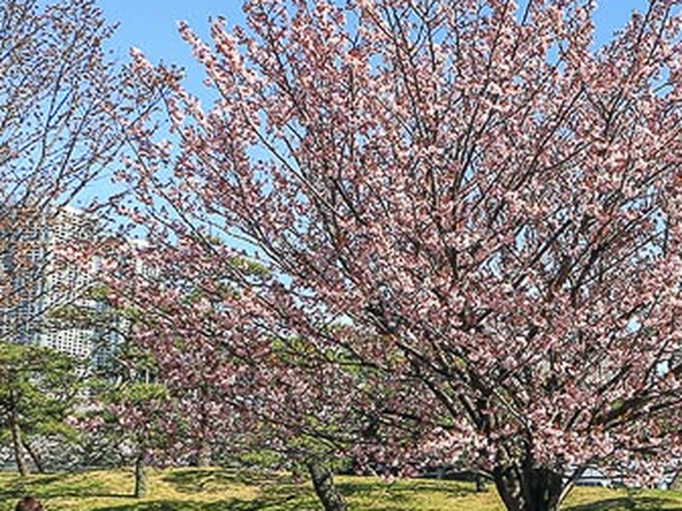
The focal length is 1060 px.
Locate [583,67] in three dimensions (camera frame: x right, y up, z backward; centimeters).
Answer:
(318, 246, -1369)

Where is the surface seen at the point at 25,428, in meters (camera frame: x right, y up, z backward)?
(-9.71, -5.45, -34.68)

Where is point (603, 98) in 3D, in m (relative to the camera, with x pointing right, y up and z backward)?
(3.51, 2.10, -13.91)

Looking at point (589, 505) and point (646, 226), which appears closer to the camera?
point (646, 226)

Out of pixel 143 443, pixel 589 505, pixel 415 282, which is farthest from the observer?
pixel 589 505

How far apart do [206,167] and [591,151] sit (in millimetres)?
5137

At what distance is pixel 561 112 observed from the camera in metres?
13.8

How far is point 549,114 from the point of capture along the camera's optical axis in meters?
14.1

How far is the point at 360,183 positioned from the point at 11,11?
4.91 meters

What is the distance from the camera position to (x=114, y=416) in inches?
650

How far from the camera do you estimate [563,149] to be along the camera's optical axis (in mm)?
14332

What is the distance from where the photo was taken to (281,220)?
47.2ft

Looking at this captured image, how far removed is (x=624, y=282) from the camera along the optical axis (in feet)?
46.0

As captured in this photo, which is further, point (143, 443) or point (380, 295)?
point (143, 443)

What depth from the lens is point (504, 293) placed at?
42.4 ft

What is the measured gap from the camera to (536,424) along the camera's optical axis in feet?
41.6

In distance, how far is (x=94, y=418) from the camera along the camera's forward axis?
51.8ft

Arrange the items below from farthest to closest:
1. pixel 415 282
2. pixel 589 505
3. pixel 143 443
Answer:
pixel 589 505, pixel 143 443, pixel 415 282

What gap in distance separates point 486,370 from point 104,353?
85.0 feet

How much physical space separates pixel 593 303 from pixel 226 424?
5.55 metres

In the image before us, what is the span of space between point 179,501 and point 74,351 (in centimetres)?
770

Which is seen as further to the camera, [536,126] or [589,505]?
[589,505]

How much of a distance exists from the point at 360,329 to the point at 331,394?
1.00 m
